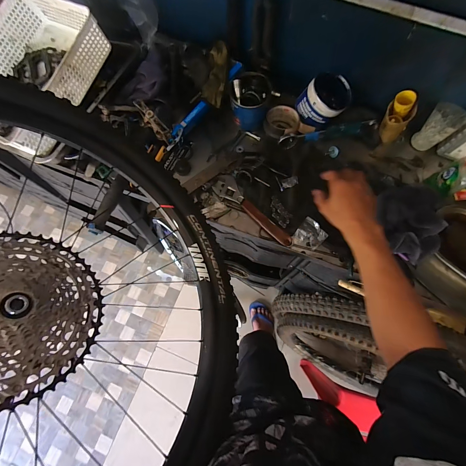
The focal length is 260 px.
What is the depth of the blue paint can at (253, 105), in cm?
65.0
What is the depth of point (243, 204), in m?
0.598
